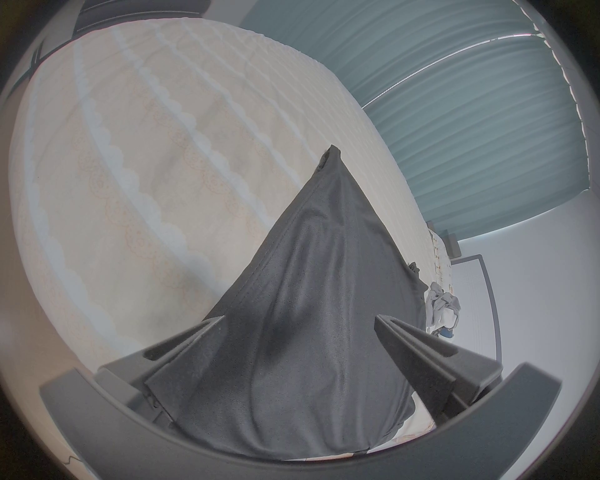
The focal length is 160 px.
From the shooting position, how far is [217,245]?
0.121 metres

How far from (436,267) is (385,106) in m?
1.334

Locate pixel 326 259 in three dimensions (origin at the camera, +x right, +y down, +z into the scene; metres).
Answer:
(0.032, 0.022, 0.188)

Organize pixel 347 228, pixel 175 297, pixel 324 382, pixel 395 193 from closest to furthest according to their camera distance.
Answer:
1. pixel 175 297
2. pixel 324 382
3. pixel 347 228
4. pixel 395 193

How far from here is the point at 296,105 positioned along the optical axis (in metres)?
0.264

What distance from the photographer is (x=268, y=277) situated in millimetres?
140

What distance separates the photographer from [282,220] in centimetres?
16.9

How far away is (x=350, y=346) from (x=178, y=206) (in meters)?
0.232

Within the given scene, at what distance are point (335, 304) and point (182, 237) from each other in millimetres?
164

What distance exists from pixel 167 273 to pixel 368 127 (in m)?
0.987

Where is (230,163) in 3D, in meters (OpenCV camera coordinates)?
(-0.068, -0.076, 0.145)

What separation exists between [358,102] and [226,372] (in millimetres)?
1676

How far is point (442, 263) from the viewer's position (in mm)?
978

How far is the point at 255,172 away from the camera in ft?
0.533

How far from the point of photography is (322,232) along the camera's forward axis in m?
0.198

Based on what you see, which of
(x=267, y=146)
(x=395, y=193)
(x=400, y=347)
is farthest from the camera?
(x=395, y=193)

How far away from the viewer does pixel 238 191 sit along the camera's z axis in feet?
0.474

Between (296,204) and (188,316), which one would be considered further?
(296,204)

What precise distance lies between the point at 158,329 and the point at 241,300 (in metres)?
0.064

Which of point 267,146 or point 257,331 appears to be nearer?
point 257,331

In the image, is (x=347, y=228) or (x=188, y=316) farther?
(x=347, y=228)

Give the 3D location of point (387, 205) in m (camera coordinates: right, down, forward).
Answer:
(0.266, -0.106, 0.447)

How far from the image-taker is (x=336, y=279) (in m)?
0.189
